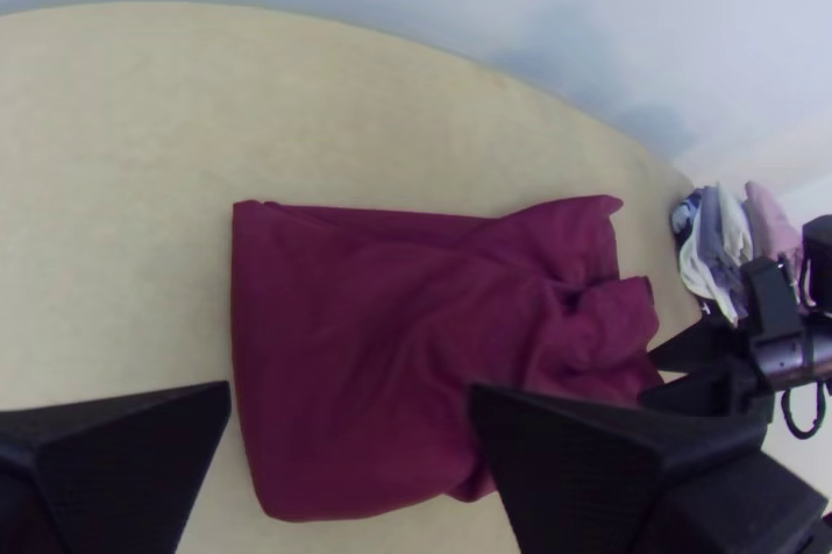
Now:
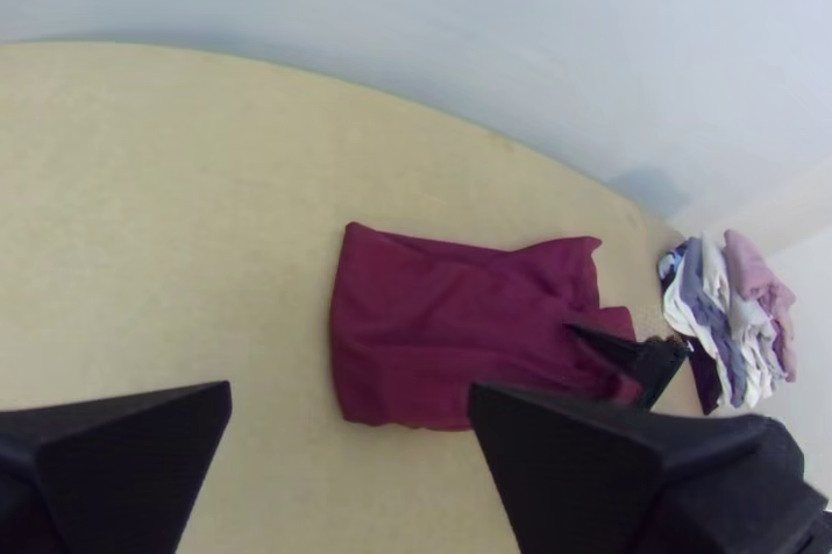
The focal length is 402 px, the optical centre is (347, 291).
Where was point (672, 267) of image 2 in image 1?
[687, 220]
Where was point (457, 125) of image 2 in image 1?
[431, 57]
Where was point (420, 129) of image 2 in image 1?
[381, 65]
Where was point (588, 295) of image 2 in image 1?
[602, 272]
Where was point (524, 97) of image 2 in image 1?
[513, 21]
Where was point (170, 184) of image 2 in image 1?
[41, 187]
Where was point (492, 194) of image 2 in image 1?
[481, 144]
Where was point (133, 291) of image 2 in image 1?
[8, 341]
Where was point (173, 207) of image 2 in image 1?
[45, 219]
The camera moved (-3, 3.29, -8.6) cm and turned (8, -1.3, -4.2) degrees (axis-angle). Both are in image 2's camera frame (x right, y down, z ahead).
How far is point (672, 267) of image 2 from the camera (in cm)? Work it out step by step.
Same point in image 1: (687, 220)
Lens distortion: too large to triangulate
Depth ≈ 49.5 cm
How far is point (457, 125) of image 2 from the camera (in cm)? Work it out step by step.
Same point in image 1: (431, 57)
Lens distortion: too large to triangulate
Depth ≈ 40.8 cm
